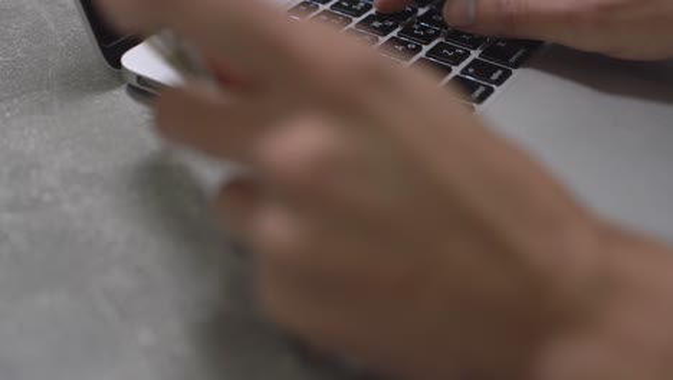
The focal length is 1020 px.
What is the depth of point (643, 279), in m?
0.23
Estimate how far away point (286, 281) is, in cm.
20.5
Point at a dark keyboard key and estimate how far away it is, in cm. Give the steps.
Position in the image: (508, 52)
Endpoints: (482, 52), (529, 52)
Apparent span = 529 − 482 = 47 px
Physical span ≈ 1.6 cm
Distance from the camera = focal length × physical span ÷ apparent span = 1020 × 1.6 ÷ 47 = 34.7 cm
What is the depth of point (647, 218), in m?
0.28
